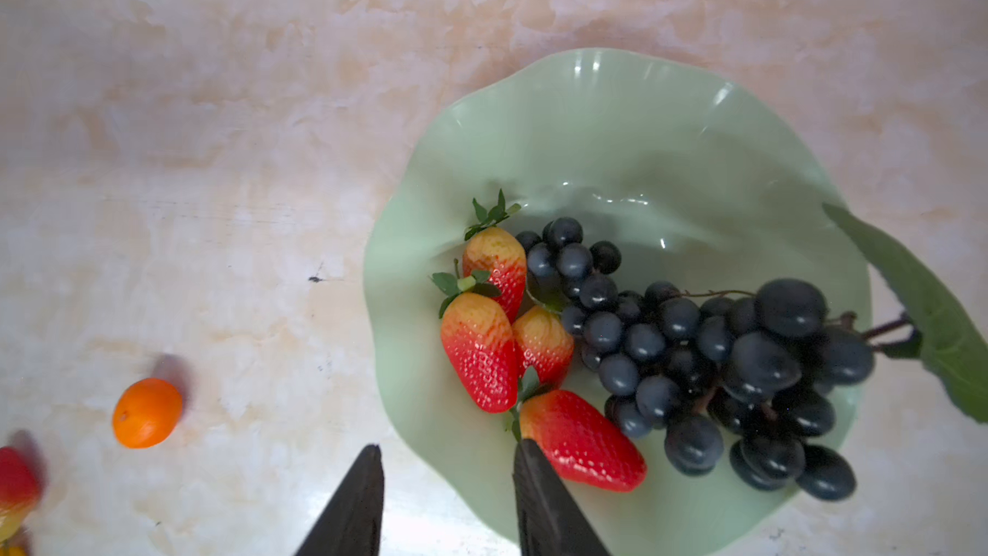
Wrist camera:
Relative to the fruit bowl at (613, 138), how far left/right, up/down and forward/back is the strawberry at (544, 342), using the camera's directions? Answer in centimetres. Use signs: + is left and up and forward.
(3.9, -10.4, -0.4)
Hey, how would you shift the red fruit at (591, 456) so it ends up where the fruit bowl at (613, 138) is? Use the camera's left/right, up/down and forward/back. Answer in centimetres. Positive means left and up and forward.
(-2.6, 14.6, 3.6)
